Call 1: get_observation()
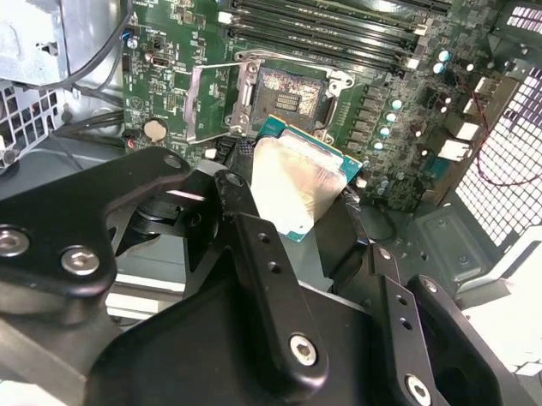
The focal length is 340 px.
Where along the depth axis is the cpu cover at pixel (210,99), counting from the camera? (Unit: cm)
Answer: 30 centimeters, roughly.
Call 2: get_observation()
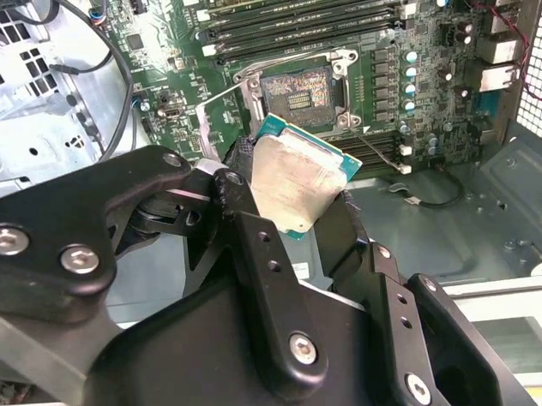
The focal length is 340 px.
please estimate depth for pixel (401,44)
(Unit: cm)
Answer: Maybe 27 centimeters.
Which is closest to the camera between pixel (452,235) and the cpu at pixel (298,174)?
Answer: Pretty sure it's the cpu at pixel (298,174).
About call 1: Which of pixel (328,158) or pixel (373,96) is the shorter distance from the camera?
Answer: Pixel (328,158) is in front.
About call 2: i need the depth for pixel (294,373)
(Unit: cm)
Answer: Depth: 6 centimeters.
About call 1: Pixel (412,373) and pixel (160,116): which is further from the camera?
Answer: Pixel (160,116) is the more distant one.
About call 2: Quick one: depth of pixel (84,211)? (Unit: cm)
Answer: Somewhere near 7 centimeters.
